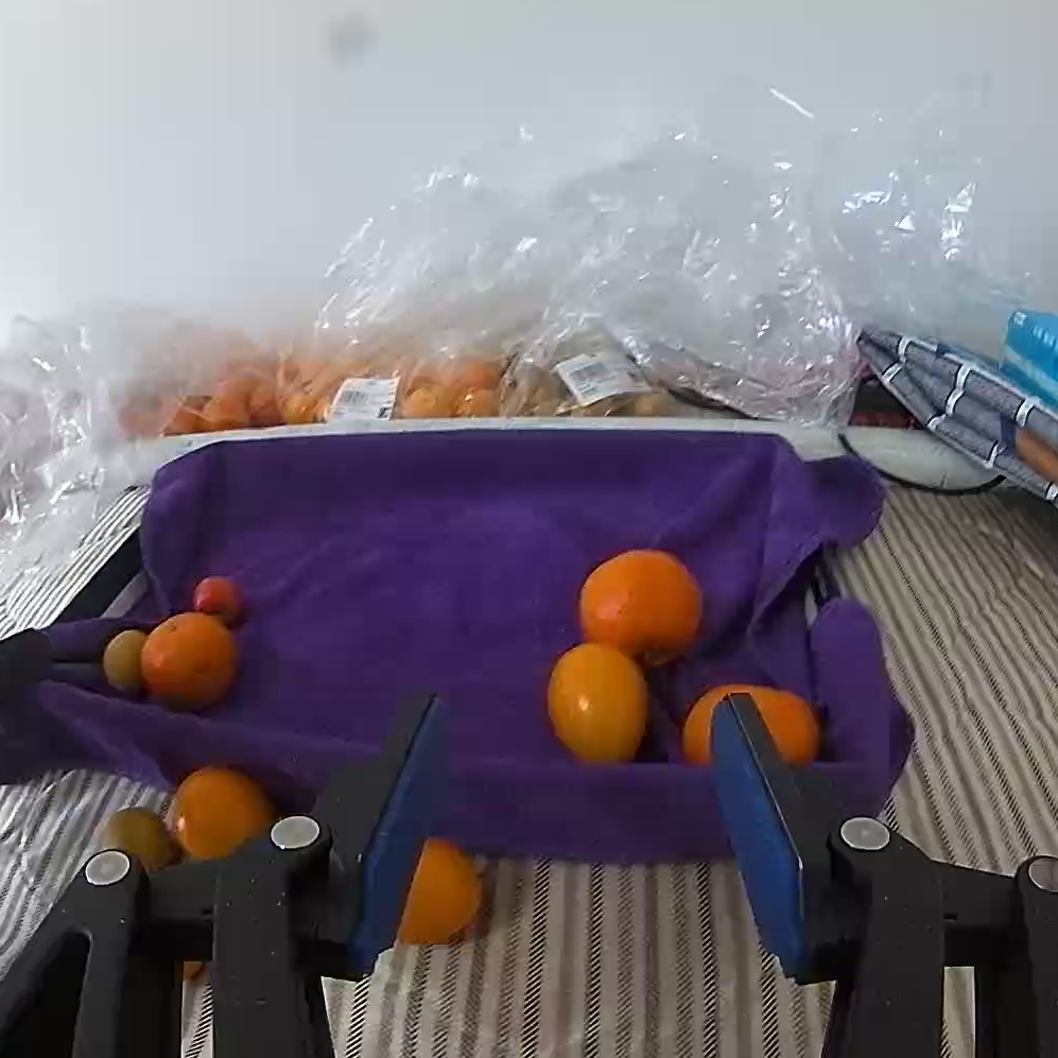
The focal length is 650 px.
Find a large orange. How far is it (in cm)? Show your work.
Pixel: (640, 602)
Endpoints: (579, 605), (701, 605)
Apparent size = 701 − 579 = 122 px
Actual size ≈ 4.2 cm
Depth = focal length × actual size ÷ apparent size = 650 × 4.2 ÷ 122 = 22.4 cm
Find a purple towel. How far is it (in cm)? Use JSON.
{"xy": [393, 568], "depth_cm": 29.7}
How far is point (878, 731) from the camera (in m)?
0.173
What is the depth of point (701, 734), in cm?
18.2
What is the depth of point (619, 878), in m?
0.175
